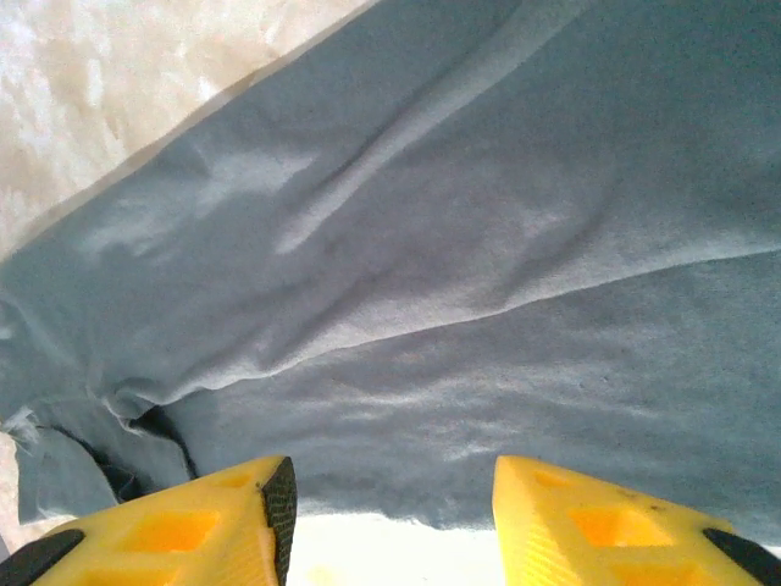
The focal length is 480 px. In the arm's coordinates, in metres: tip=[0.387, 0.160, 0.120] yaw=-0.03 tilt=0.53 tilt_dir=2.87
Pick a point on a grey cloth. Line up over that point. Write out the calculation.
Grey cloth: at (478, 235)
Spot straight below the gripper: (532, 312)
Gap right in the image ≈ -0.023 m
Gap up in the image ≈ 0.027 m
Image right, in the arm's axes = (cos(yaw), sin(yaw)) = (cos(-0.03), sin(-0.03)) = (1.000, -0.030)
Image up, in the arm's axes = (-sin(yaw), cos(yaw)) = (0.030, 1.000)
Move = gap right × image right + gap up × image up = -0.023 × (1.000, -0.030) + 0.027 × (0.030, 1.000) = (-0.022, 0.028) m
Goal = tip + move = (0.387, 0.160) + (-0.022, 0.028) = (0.365, 0.188) m
Length of the move = √((-0.022)² + 0.028²) = 0.036 m
Lined up already (within 0.02 m)? 0.036 ≥ 0.02, so no
